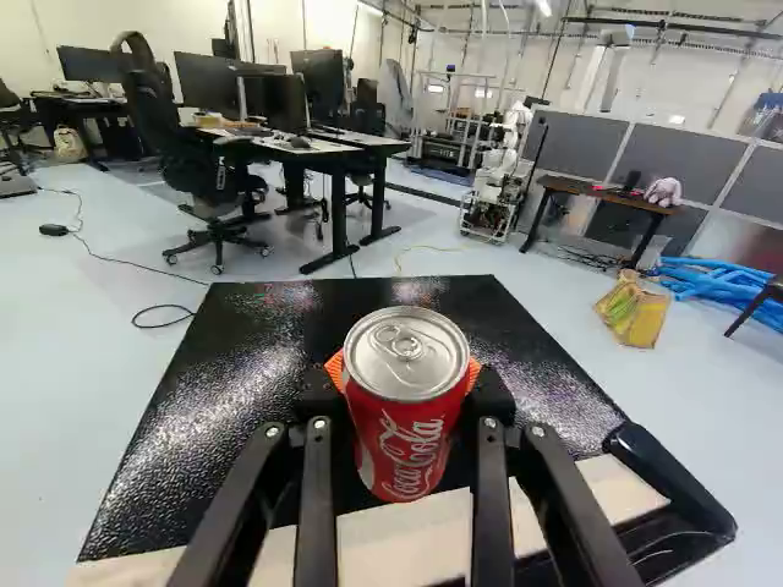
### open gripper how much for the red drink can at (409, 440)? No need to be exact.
Approx. 2 inches

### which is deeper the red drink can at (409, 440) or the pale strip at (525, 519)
The pale strip

